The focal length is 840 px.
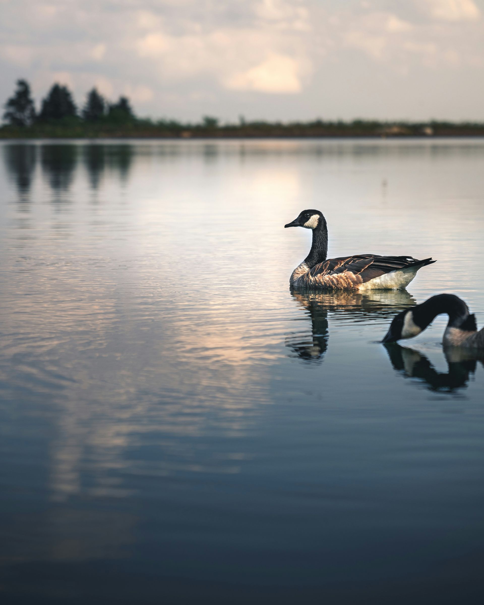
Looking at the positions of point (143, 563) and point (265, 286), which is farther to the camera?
point (265, 286)

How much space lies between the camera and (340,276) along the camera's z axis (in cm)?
1378

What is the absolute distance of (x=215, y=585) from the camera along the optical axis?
480cm

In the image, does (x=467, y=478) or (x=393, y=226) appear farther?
(x=393, y=226)

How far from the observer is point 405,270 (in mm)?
13328

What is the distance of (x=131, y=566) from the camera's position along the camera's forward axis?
501 centimetres

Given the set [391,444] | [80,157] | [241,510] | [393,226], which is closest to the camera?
[241,510]

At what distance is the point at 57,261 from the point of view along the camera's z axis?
1728 cm

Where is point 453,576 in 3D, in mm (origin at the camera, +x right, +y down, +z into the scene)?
(1228, 1594, 4859)

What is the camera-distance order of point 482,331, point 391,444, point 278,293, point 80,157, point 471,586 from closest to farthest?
point 471,586, point 391,444, point 482,331, point 278,293, point 80,157

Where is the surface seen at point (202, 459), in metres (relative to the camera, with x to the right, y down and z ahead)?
(-0.31, 1.22, 6.52)

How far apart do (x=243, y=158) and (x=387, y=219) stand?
54.8m

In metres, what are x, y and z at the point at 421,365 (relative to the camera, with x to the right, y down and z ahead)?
(2.02, 0.72, 9.45)

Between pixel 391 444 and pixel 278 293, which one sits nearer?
pixel 391 444

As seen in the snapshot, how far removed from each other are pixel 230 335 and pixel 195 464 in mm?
4406

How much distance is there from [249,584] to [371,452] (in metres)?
2.15

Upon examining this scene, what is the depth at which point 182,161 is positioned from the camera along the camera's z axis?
71.0 m

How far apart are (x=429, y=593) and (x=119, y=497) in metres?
2.25

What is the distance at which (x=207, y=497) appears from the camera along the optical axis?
584cm

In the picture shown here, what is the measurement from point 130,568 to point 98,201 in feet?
92.7

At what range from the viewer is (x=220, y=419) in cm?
750

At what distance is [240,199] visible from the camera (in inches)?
1339

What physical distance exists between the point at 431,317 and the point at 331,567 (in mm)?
5477
